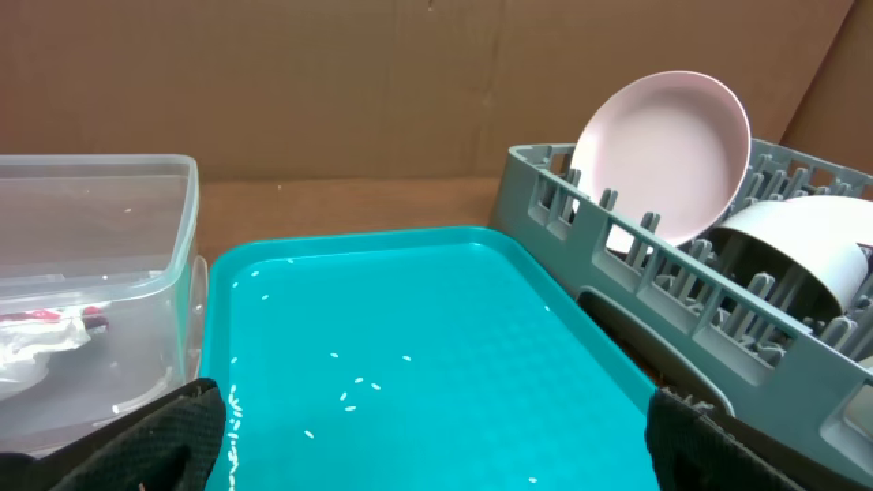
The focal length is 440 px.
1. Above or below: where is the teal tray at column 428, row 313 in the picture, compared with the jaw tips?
Above.
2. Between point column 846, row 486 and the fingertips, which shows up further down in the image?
Point column 846, row 486.
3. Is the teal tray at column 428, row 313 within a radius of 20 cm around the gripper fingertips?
No.
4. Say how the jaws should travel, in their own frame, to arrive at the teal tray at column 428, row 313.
Left: 0.7 cm; down: 14.7 cm; forward: 24.7 cm.
